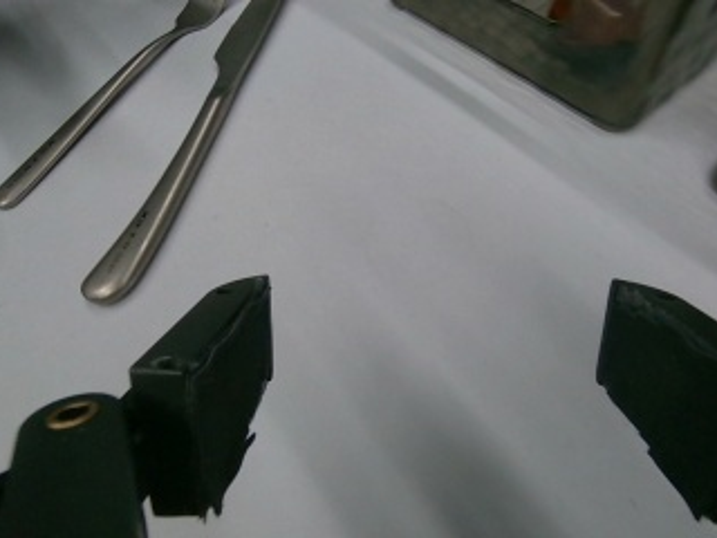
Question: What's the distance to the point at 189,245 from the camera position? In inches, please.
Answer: Approximately 7.7 inches.

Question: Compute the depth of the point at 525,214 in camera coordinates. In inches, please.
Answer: It's about 7.0 inches away.

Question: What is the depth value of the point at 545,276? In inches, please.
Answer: Looks like 6.4 inches.

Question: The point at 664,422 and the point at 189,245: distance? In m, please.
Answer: My estimate is 0.171 meters.

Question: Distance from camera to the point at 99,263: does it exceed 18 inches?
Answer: no

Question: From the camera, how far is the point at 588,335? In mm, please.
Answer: Approximately 150 millimeters.

